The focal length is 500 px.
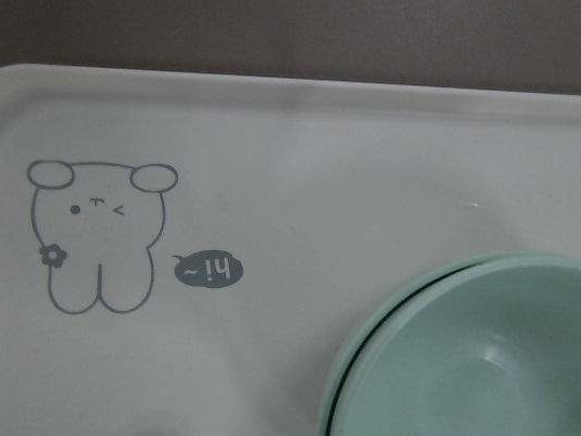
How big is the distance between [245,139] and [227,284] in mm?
62

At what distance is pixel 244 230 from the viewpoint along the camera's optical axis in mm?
214

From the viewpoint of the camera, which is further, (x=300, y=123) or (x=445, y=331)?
(x=300, y=123)

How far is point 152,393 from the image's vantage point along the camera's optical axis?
21.1 cm

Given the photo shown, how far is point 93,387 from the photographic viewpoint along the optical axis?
0.209m

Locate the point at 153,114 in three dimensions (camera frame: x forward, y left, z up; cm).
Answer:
(21.0, 5.7, 4.3)

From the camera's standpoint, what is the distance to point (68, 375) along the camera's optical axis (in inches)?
8.18

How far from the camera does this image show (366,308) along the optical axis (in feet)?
0.720

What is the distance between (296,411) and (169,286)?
77 millimetres

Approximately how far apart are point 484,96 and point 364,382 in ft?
0.435

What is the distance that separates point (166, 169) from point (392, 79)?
4.17 inches

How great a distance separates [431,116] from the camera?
0.724 feet

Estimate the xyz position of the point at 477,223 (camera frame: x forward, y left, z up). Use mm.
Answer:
(223, -84, -3)

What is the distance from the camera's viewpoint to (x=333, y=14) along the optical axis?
0.218 m

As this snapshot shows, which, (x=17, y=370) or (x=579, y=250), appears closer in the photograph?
(x=17, y=370)

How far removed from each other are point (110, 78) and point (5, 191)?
2.46 inches

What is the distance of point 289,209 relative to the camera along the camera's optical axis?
0.216 metres

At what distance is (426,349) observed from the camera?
0.643ft

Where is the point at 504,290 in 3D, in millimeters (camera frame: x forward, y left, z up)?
(184, -79, -27)

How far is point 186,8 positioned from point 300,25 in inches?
1.93
